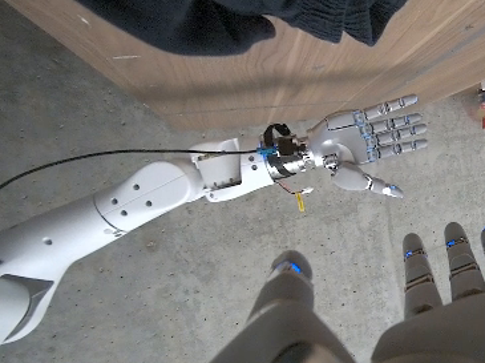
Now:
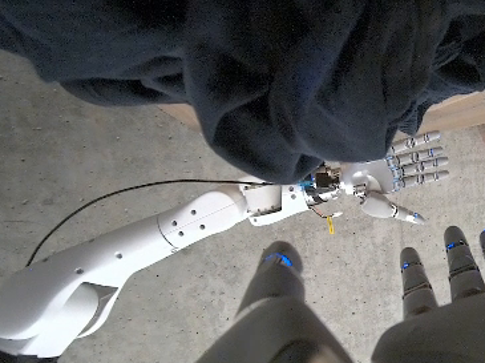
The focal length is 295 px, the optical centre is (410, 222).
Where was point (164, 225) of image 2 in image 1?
[102, 204]
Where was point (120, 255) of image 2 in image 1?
[49, 242]
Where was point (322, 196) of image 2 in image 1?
[288, 167]
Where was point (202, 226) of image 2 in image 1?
[149, 203]
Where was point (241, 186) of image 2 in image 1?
[193, 157]
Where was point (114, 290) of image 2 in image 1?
[50, 285]
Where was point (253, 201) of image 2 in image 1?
[208, 174]
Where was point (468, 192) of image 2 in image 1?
[456, 170]
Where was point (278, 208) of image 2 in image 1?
[237, 181]
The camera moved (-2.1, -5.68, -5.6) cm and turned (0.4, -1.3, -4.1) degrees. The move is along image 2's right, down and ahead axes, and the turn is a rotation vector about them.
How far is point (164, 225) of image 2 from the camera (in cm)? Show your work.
Same point in image 1: (102, 204)
Lens distortion: small
Without the rotation = (102, 204) rotated by (-0.4, 1.3, 4.1) degrees = (118, 185)
Shift in x = 118 - 164 = -46 px
Pixels from centre = 118 - 410 = -292 px
Depth = (focal length × move right - pixels from centre × move ahead) / shift = (295 × (-2.1) - (-292) × (-5.6)) / (-46) = (-619.5 - 1635.2) / (-46) = -2254.7 / (-46) = 49.0 cm
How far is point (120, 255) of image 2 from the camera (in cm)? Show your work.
Same point in image 1: (49, 242)
Lens distortion: small
Without the rotation = (49, 242) rotated by (-0.4, 1.3, 4.1) degrees = (65, 219)
Shift in x = 65 - 120 = -55 px
Pixels from centre = 65 - 410 = -345 px
Depth = (focal length × move right - pixels from centre × move ahead) / shift = (295 × (-2.1) - (-345) × (-5.6)) / (-55) = (-619.5 - 1932) / (-55) = -2551.5 / (-55) = 46.4 cm
